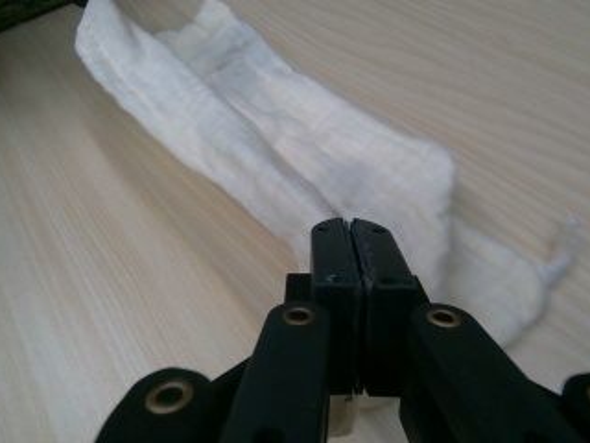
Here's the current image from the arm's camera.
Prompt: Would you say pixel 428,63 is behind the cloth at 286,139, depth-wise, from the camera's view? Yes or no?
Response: yes

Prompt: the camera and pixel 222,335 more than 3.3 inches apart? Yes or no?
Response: yes

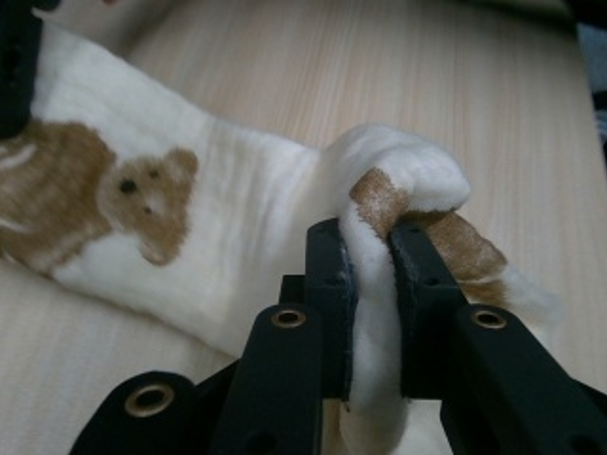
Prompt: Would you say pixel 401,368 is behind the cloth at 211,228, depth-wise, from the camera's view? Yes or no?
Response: no

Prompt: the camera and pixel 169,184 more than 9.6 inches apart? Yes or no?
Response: no

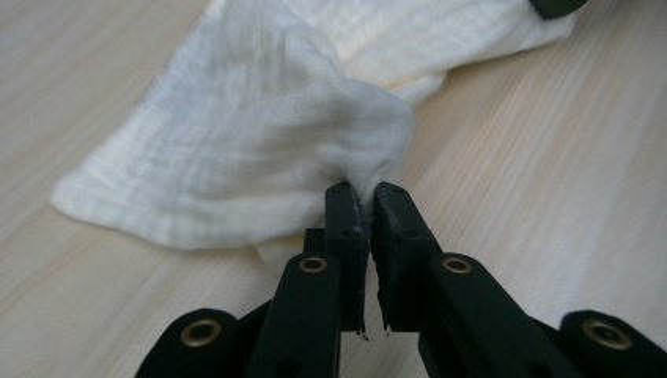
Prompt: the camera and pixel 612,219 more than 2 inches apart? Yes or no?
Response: yes

